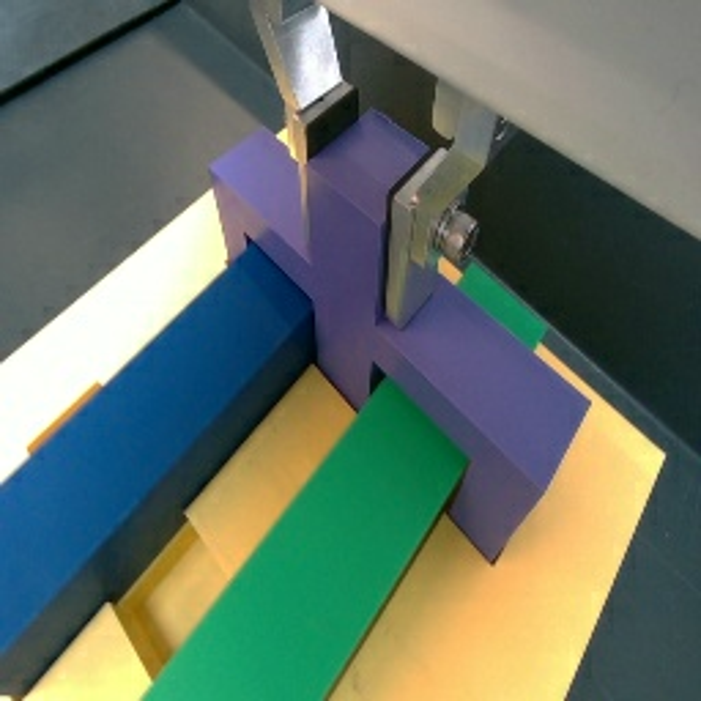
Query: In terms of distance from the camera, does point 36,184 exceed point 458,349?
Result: yes
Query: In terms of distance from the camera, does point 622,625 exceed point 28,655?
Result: yes
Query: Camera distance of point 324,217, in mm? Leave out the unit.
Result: 134
